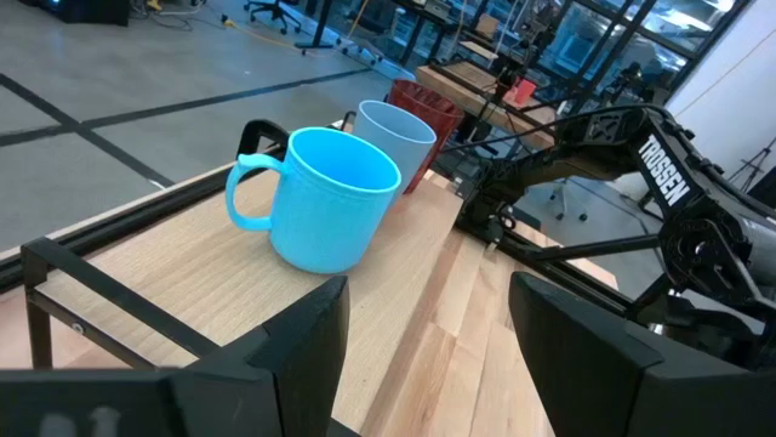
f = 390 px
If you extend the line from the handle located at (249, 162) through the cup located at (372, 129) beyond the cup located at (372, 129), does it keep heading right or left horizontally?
right
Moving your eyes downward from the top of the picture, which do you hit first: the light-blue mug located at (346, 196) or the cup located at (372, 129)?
the cup
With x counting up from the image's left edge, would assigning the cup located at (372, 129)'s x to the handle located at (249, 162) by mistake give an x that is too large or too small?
too large
